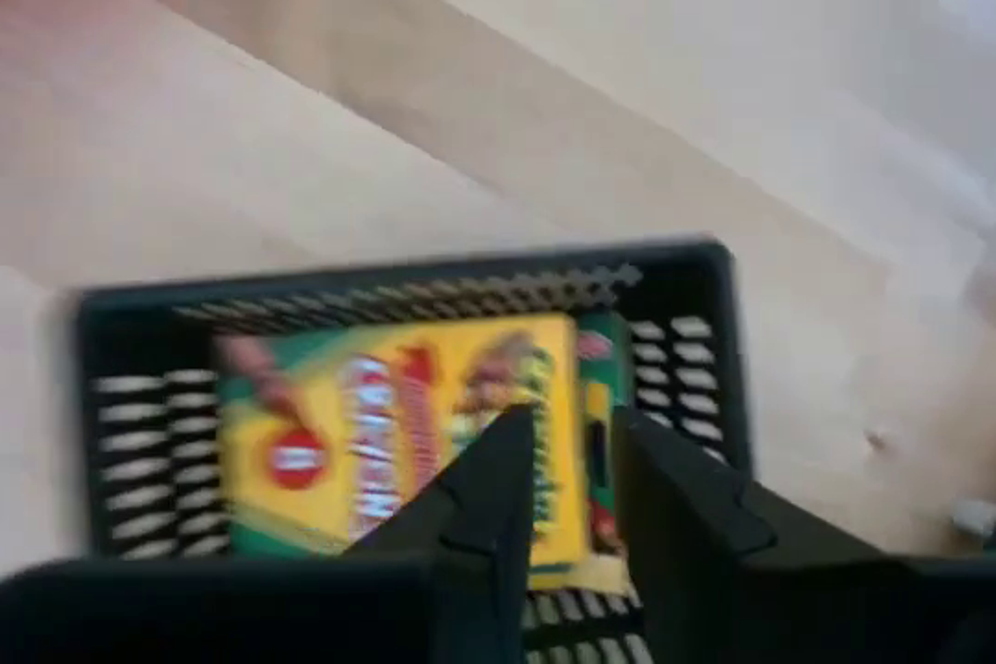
The yellow crayon box seen at (x=360, y=404) — how far ahead of the fingertips along the approach axis in cm?

approx. 5.2 centimeters

Relative to the gripper, where exactly is the black basket seen at (x=146, y=325): left/right, above/below, ahead/behind in cm?

left: 9.9 centimeters, up: 0.7 centimeters, forward: 3.6 centimeters

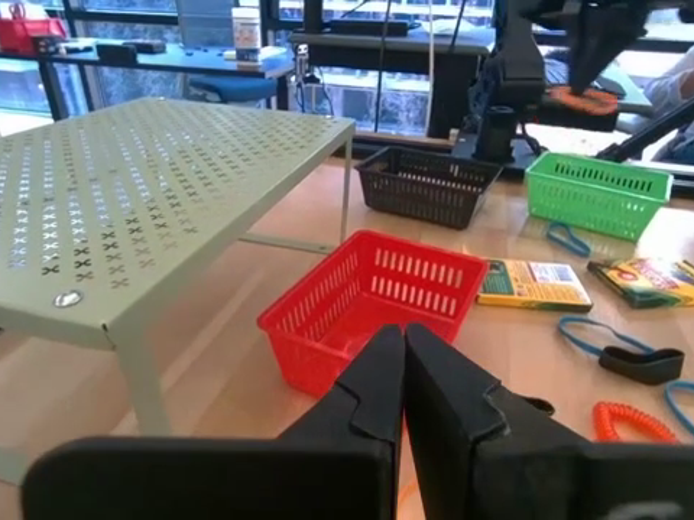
The red basket seen at (x=388, y=280) — how far ahead of the fingertips along the approach axis in cm?

approx. 27.6 centimeters

Relative to the gripper, where exactly is the small black clip seen at (x=655, y=367): left/right, above/below, ahead/behind in cm?

right: 19.9 centimeters, down: 12.3 centimeters, forward: 18.5 centimeters

